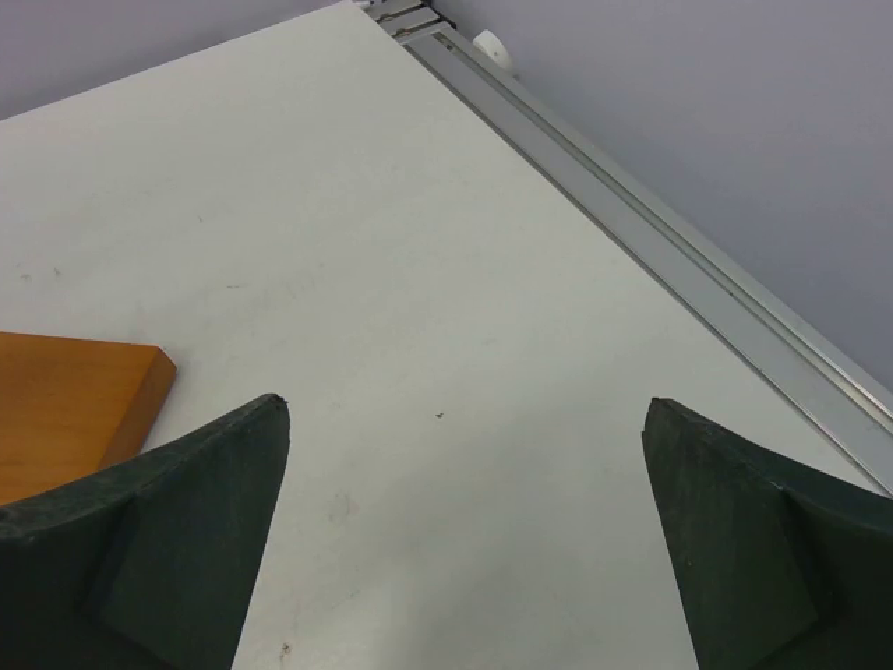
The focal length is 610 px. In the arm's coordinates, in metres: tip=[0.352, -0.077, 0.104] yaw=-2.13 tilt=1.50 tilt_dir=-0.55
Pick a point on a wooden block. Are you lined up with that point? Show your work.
Wooden block: pixel (24, 411)
Spot straight below the gripper: (487, 539)
Offset right in the image ~ -0.195 m
Offset up in the image ~ 0.049 m
Image right, in the arm's axes = (cos(yaw), sin(yaw)) = (cos(-2.13), sin(-2.13)) = (-0.531, -0.848)
Image up, in the arm's axes = (-sin(yaw), cos(yaw)) = (0.848, -0.531)
Move = offset right * image right + offset up * image up = -0.195 * (-0.531, -0.848) + 0.049 * (0.848, -0.531) = (0.145, 0.139) m
New position = tip + move = (0.352, -0.077) + (0.145, 0.139) = (0.497, 0.062) m
Distance to move = sqrt(0.145**2 + 0.139**2) = 0.201 m
Lined up (within 0.02 m)? 0.201 >= 0.02, so no
